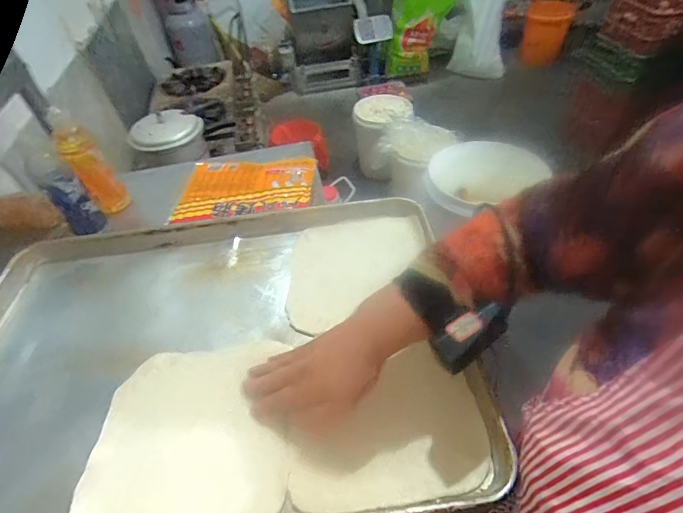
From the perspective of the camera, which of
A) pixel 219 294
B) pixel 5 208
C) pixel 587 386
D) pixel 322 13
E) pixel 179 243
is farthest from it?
pixel 322 13

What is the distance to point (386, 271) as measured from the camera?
20.31 inches

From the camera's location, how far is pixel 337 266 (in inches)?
21.04

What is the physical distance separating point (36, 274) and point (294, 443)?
0.462m

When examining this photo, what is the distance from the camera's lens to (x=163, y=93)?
2.064 metres

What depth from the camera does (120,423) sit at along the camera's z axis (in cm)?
40.6

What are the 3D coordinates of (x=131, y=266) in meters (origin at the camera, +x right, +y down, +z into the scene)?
(-0.313, 0.015, 0.577)

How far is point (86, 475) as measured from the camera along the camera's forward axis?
14.59 inches

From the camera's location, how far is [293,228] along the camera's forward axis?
590 mm

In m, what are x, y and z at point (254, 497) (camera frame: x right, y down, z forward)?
(-0.082, 0.226, 0.363)

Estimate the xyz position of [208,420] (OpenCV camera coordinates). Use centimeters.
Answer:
(-14.5, 17.7, 42.0)

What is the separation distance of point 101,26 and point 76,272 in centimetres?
170.5

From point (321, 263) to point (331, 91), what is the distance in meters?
2.469

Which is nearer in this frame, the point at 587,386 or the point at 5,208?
the point at 587,386

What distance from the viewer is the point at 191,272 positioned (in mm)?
554

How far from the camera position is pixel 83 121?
1.580m

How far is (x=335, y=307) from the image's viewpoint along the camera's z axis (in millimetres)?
489

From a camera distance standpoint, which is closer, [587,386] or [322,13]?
[587,386]

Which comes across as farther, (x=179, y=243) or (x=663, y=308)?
(x=179, y=243)

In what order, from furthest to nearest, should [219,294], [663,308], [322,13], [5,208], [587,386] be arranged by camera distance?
[322,13] > [5,208] > [219,294] > [587,386] > [663,308]

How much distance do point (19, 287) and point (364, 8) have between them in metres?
2.460

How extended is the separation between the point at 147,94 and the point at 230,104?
43.4 cm

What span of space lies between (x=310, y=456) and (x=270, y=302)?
7.70 inches
